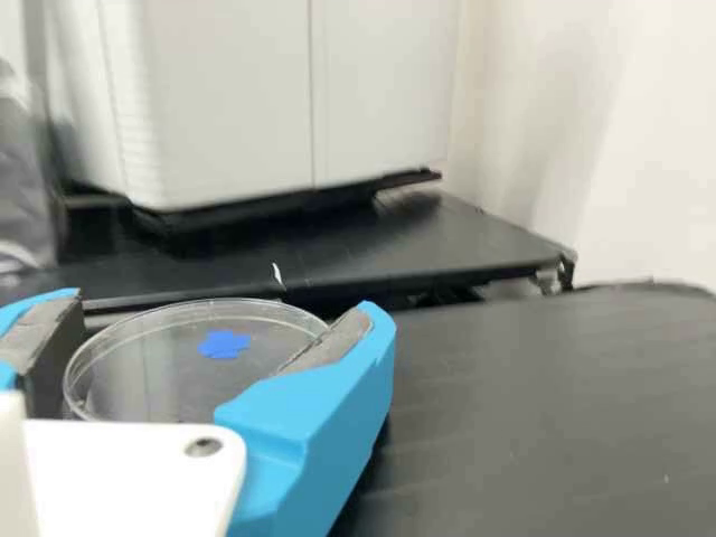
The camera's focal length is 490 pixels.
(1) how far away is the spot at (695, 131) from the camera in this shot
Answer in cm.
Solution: About 31.6 cm from the camera.
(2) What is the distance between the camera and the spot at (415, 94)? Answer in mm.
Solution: Somewhere near 449 mm.
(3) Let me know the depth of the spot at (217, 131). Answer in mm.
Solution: 321 mm or so.
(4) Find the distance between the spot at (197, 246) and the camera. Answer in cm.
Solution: It's about 36.2 cm away.
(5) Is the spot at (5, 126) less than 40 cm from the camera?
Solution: yes
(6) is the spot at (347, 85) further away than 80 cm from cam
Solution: no
